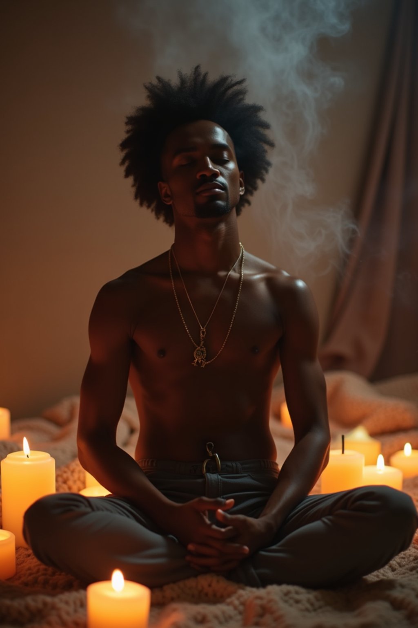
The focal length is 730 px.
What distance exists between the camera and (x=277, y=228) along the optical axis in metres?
4.08

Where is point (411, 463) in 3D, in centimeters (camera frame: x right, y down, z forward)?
(77, 57, 279)

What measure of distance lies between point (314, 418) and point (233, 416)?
0.23 m

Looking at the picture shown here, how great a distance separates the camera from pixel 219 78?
7.77 ft

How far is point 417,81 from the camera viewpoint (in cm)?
391

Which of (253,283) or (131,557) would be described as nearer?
(131,557)

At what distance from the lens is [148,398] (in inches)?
82.5

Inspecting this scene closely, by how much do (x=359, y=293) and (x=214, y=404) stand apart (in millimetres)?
2269

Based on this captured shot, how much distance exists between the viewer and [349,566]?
68.4 inches

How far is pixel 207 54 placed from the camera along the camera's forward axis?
12.1 feet

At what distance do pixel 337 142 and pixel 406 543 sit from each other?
9.16ft

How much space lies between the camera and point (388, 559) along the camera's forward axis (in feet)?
5.77

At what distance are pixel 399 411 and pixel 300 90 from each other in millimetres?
1751

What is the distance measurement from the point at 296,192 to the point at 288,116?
41 cm

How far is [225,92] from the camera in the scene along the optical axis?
233 cm

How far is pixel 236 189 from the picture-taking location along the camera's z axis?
7.17 ft

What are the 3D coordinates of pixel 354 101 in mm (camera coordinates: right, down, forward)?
(808, -1177, 4051)

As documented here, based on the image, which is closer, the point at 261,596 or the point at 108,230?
the point at 261,596

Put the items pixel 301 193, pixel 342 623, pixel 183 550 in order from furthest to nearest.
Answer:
pixel 301 193, pixel 183 550, pixel 342 623

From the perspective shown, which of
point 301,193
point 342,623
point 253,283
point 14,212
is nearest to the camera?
point 342,623

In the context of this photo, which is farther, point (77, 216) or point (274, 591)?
point (77, 216)

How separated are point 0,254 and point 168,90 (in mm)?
1453

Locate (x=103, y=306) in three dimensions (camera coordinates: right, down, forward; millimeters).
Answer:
(-302, -22, 2100)
